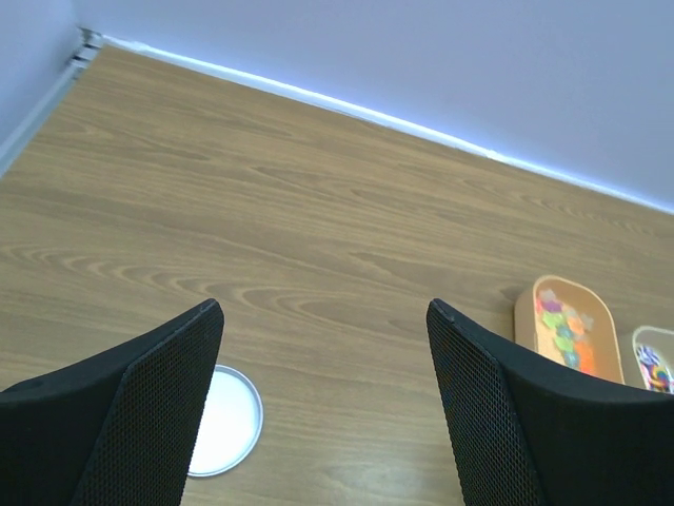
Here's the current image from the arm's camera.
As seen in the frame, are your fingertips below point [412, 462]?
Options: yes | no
no
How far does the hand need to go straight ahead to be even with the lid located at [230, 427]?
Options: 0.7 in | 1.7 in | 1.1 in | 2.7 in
1.1 in
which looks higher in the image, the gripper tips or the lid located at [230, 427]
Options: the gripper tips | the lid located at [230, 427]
the gripper tips
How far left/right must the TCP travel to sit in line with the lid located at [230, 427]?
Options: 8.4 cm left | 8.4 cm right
8.4 cm left
